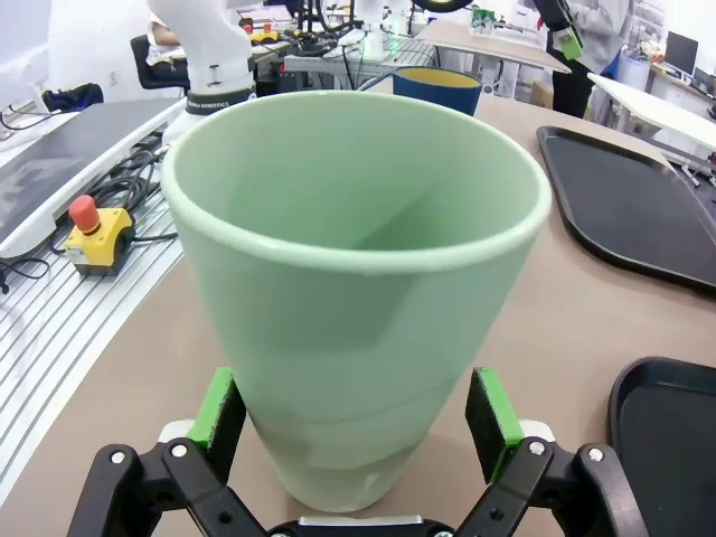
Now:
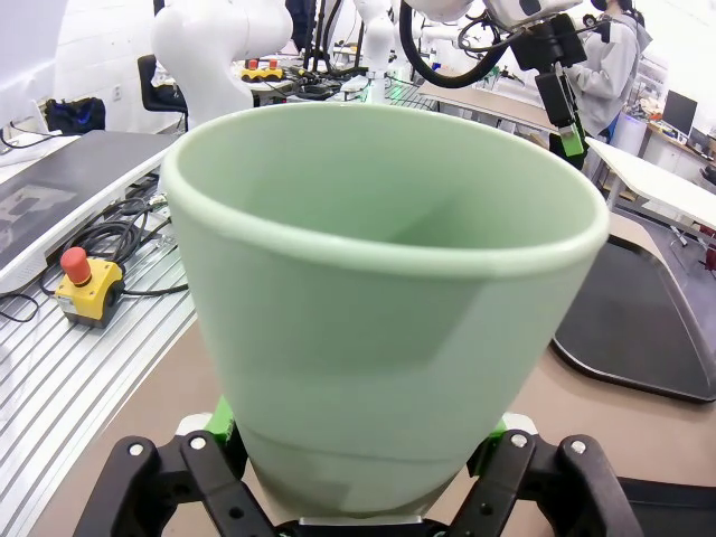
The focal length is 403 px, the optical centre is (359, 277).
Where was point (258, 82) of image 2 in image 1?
[254, 45]
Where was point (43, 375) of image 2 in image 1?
[55, 329]
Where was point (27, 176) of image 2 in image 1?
[29, 153]
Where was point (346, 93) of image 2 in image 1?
[343, 46]
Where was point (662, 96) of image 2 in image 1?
[663, 38]
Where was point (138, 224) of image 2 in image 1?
[144, 175]
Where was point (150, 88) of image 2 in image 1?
[146, 67]
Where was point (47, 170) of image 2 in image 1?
[49, 145]
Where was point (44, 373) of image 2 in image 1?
[56, 327]
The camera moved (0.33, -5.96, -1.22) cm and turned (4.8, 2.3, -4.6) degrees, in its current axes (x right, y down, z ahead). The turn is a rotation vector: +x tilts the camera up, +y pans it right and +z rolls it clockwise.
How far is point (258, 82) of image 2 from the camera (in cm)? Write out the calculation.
Same point in image 1: (254, 45)
Lens distortion: too large to triangulate
Depth by eye ≈ 162.8 cm
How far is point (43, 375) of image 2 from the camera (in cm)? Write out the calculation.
Same point in image 1: (55, 329)
Lens distortion: too large to triangulate
Depth by eye ≈ 39.3 cm
